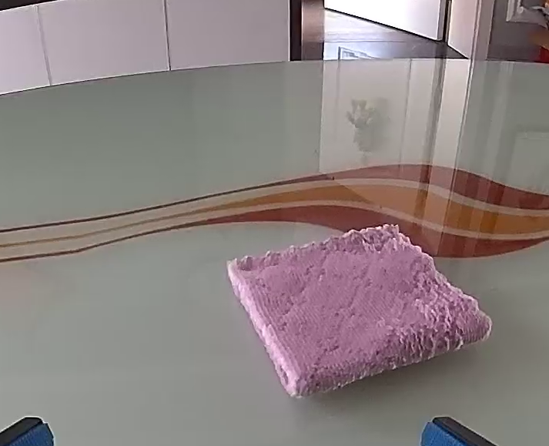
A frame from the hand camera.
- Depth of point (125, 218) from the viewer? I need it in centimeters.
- 42.4 centimeters.
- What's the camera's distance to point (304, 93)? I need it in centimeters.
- 62.4 centimeters.
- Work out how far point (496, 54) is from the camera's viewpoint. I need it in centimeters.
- 222.4 centimeters.
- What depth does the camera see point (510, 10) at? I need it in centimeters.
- 211.2 centimeters.
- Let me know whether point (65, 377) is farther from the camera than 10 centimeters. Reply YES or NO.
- YES.
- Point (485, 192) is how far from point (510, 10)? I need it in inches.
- 79.6 inches.
